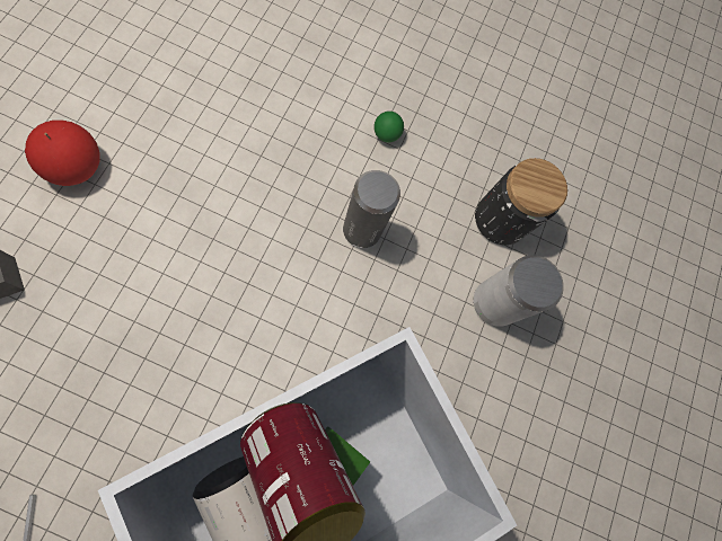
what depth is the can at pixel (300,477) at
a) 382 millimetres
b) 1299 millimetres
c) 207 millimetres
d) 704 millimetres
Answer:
a
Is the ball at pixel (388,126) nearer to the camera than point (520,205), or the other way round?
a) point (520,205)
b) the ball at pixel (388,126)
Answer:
a
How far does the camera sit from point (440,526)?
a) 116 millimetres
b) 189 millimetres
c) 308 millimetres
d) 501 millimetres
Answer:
d
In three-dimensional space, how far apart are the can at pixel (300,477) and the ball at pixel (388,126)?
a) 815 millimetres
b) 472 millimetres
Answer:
b
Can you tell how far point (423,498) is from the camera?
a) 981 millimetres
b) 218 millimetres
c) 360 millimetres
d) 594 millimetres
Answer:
d
